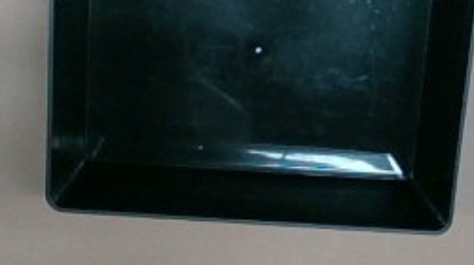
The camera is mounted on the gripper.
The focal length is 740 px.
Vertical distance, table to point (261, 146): 0.0 cm
